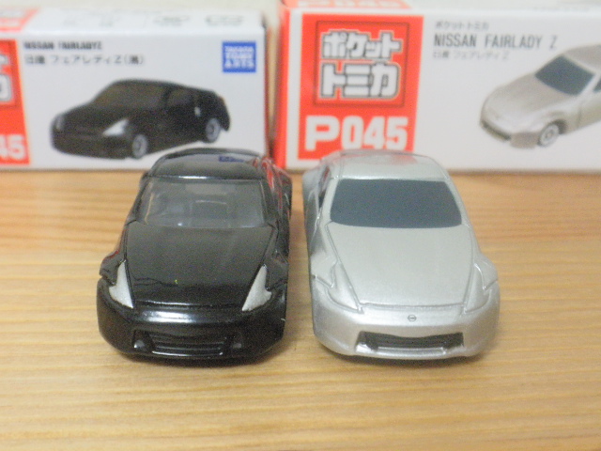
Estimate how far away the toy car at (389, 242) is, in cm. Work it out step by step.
Edge pixels: (400, 152), (402, 360)
True span ~ 2.6 cm
Apparent span = sqrt((402 - 400)**2 + (360 - 152)**2) = 208 px
Focal length ~ 900 px
Distance from the camera = focal length * true span / apparent span = 900 * 2.6 / 208 = 11.2 cm
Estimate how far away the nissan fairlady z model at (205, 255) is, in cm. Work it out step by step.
Edge pixels: (194, 148), (194, 361)
True span ~ 2.6 cm
Apparent span = 361 - 148 = 213 px
Distance from the camera = focal length * true span / apparent span = 900 * 2.6 / 213 = 11.0 cm
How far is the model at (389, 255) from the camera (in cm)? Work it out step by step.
Edge pixels: (400, 152), (400, 360)
True span ~ 2.6 cm
Apparent span = 360 - 152 = 208 px
Distance from the camera = focal length * true span / apparent span = 900 * 2.6 / 208 = 11.2 cm
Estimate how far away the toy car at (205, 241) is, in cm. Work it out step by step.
Edge pixels: (193, 148), (193, 360)
True span ~ 2.6 cm
Apparent span = 360 - 148 = 212 px
Distance from the camera = focal length * true span / apparent span = 900 * 2.6 / 212 = 11.0 cm
